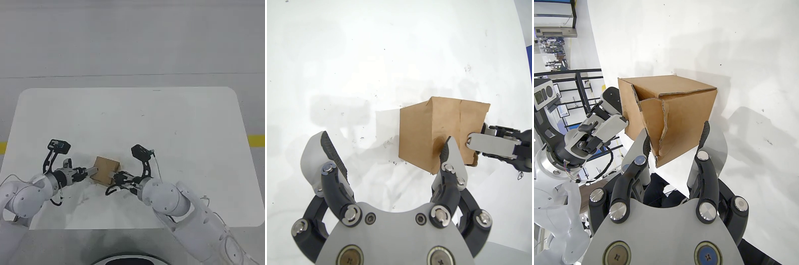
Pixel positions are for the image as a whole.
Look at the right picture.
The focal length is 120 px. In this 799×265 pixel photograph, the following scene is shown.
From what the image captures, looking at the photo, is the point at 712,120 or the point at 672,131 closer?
the point at 672,131

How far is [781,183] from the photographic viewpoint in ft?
0.358

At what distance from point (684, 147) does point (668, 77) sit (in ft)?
0.311

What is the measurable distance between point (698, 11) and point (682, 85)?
0.086 m

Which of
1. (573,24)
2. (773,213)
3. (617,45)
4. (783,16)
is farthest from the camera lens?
(573,24)

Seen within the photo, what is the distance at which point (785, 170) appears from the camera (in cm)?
10.3

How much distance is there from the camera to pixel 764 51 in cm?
9.0

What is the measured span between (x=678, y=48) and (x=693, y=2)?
52 mm

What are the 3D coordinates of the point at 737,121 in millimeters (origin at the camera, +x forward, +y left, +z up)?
(128, -76, 11)

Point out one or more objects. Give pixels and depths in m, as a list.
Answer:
- carton (677,100): 0.107 m

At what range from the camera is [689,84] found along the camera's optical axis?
0.135m

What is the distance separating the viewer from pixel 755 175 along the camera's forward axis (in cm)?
12.8

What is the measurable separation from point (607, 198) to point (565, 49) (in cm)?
502.7

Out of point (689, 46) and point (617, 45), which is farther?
point (617, 45)

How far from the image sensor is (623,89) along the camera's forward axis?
0.475 feet

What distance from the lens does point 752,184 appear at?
0.135 metres

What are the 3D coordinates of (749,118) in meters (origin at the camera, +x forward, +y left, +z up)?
(0.116, -0.083, 0.013)

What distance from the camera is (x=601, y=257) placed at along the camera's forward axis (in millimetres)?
44
